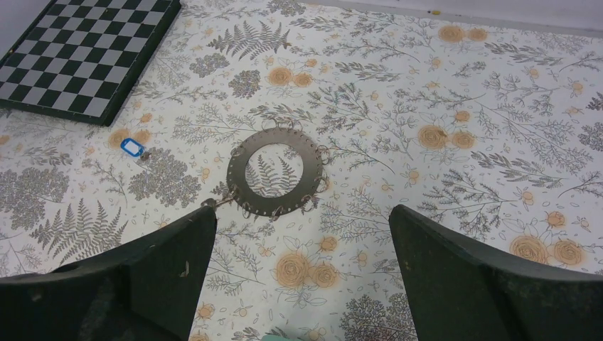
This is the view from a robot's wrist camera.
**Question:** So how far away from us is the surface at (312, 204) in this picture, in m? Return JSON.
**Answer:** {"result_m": 0.415}

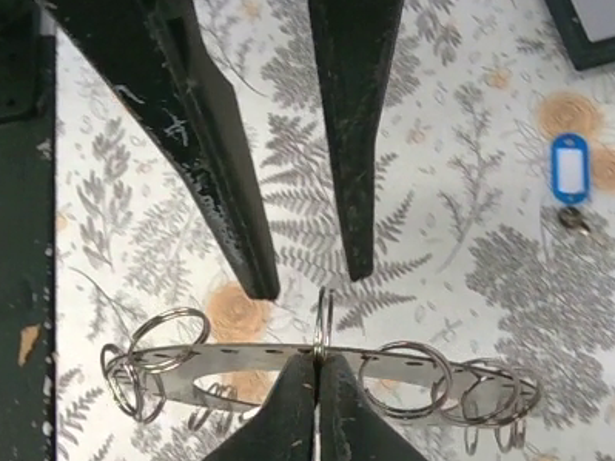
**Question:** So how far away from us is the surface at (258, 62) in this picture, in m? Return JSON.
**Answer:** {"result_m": 0.471}

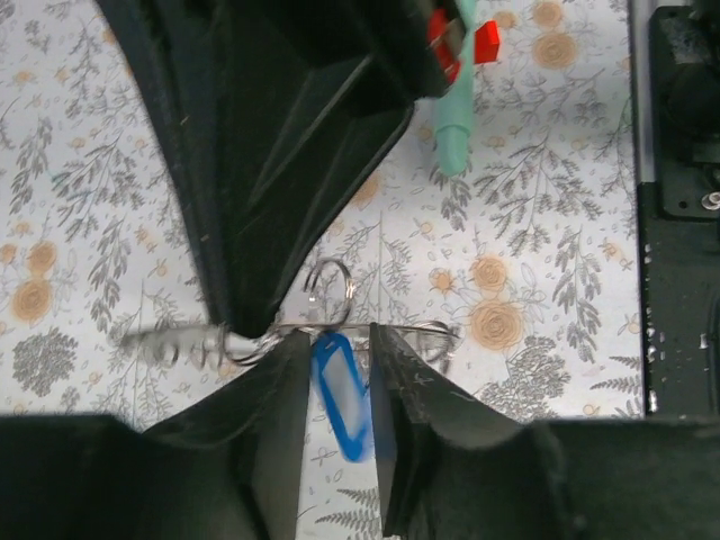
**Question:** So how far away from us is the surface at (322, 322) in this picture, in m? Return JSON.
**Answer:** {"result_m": 0.401}

